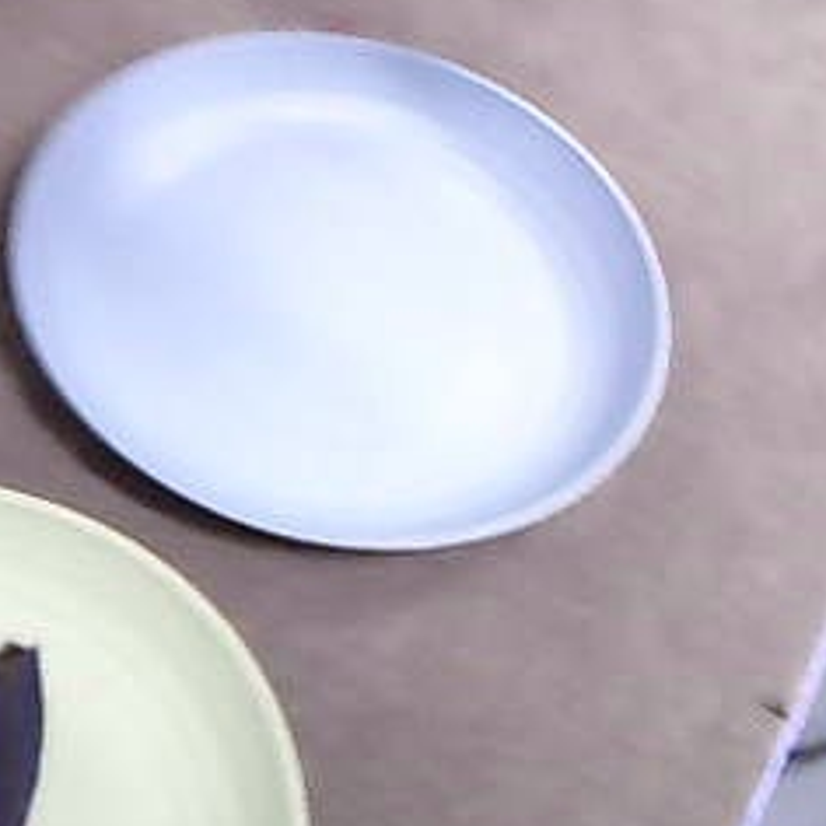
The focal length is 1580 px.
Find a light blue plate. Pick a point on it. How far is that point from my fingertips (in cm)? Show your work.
Where the fingertips would meet: pixel (578, 690), depth ≈ 13.3 cm
Light blue plate: pixel (330, 281), depth ≈ 50.8 cm
Ahead = object depth - fingertip depth = 50.8 - 13.3 = 37.5 cm
Right of the fingertips ≈ -7.9 cm
Down from the fingertips ≈ -5.5 cm
Distance = √(ahead² + right² + down²) = √(37.5² + (-7.9)² + (-5.5)²) = 38.7 cm
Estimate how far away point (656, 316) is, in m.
0.523
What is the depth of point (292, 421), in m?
0.474
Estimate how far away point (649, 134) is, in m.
0.594
